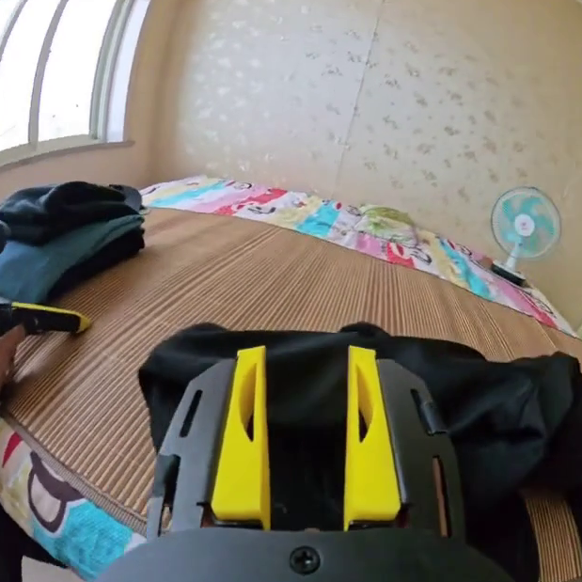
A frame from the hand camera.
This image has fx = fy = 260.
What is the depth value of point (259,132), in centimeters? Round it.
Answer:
147 centimeters
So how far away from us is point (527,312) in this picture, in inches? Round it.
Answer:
28 inches
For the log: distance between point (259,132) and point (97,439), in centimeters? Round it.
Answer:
169 centimeters
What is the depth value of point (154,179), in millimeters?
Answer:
1701 millimeters
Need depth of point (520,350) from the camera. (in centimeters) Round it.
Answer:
48 centimeters
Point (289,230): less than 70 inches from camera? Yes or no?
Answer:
yes
